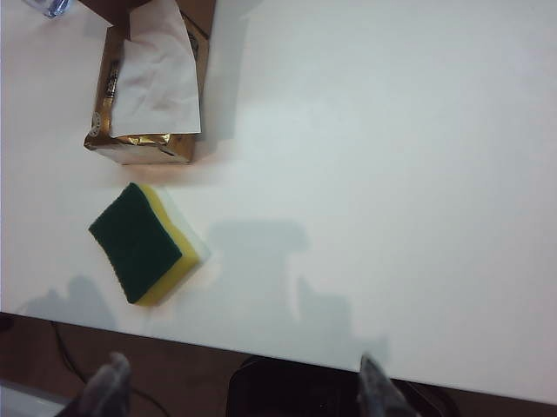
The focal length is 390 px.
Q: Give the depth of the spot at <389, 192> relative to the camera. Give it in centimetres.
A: 32.1cm
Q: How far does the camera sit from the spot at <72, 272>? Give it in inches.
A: 17.7in
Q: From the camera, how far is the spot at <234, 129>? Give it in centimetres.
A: 39.6cm
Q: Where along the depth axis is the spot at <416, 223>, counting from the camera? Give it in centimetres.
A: 30.8cm
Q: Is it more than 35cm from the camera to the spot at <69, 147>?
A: yes
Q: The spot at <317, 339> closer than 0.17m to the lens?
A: no
